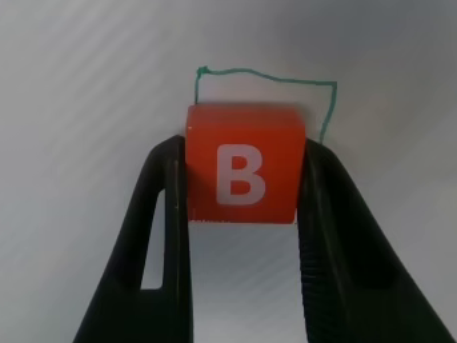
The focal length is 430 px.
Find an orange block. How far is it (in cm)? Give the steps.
Pixel: (245, 138)
Edge pixels: (245, 104), (245, 222)
Span in the image = 222 - 104 = 118 px
Physical span ≈ 3.2 cm
Depth = focal length * physical span / span in the image = 430 * 3.2 / 118 = 11.7 cm
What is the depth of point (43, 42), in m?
0.119
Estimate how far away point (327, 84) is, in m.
0.122
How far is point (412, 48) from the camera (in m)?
0.117
